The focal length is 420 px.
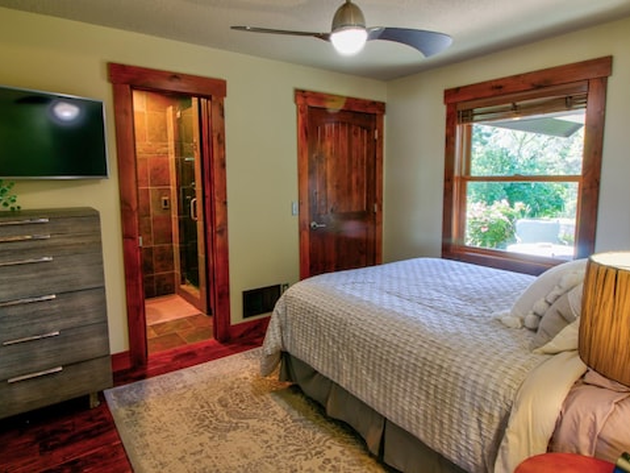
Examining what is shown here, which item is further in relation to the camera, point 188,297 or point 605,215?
point 188,297

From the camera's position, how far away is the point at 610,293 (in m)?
0.89

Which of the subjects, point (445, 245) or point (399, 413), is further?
point (445, 245)

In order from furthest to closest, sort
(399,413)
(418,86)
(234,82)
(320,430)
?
(418,86) > (234,82) > (320,430) > (399,413)

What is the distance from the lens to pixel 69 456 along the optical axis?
2141mm

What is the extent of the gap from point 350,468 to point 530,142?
2.87 metres

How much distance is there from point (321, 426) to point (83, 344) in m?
1.49

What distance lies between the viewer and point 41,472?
2023 mm

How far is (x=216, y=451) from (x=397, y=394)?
3.35 feet

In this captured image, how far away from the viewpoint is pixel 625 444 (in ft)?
4.09

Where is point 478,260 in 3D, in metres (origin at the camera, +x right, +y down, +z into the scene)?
(1.49, 0.22, 3.80)

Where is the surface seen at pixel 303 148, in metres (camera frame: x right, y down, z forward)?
(-0.11, -0.82, 3.89)

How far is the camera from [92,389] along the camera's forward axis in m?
2.54

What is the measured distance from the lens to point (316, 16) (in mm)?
2604

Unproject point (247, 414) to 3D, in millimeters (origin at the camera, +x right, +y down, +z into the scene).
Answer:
(-402, 1065, 2488)

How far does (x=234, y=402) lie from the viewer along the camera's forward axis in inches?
103

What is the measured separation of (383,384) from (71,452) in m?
1.67

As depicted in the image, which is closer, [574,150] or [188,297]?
[574,150]

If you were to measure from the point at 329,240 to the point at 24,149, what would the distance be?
265cm

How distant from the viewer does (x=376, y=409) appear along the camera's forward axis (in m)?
1.96

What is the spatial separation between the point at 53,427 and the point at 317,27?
116 inches

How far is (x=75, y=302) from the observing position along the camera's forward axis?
243 centimetres

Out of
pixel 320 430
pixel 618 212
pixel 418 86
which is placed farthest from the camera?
pixel 418 86
